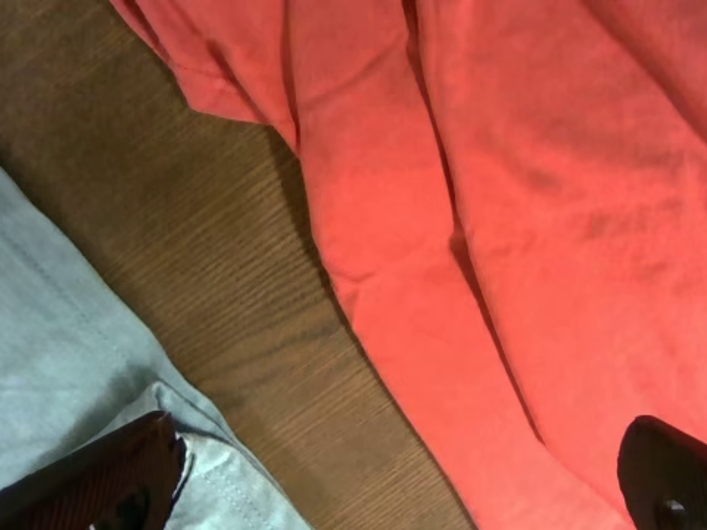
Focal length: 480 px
Pick the red garment at x=634, y=137 as your reference: is the fabric at x=52, y=365 to the left or to the right in the frame? -> left
To reach the fabric at x=52, y=365, which vertical direction in the picture must the red garment at x=634, y=137 travel? -> down
